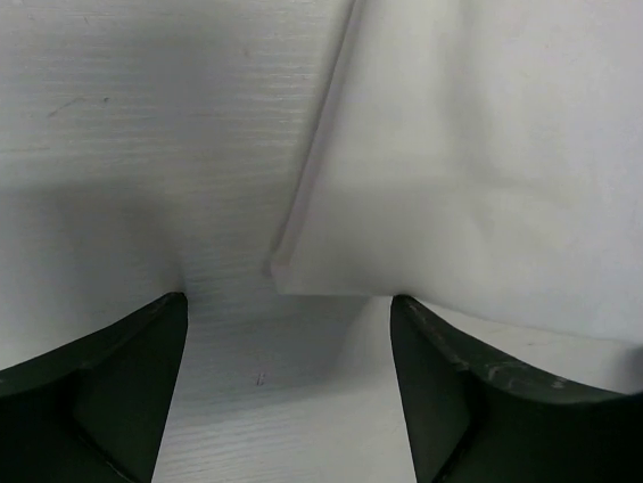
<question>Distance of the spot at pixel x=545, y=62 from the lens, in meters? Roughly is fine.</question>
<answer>~0.14 m.</answer>
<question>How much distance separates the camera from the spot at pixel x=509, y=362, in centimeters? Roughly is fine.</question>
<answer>~9 cm.</answer>
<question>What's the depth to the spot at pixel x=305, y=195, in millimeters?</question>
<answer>~141 mm.</answer>
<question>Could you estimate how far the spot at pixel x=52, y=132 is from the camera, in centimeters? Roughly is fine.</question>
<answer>~11 cm.</answer>
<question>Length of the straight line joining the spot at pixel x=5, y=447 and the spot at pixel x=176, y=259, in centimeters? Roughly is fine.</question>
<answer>~8 cm.</answer>
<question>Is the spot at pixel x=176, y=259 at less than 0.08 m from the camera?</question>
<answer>No.</answer>
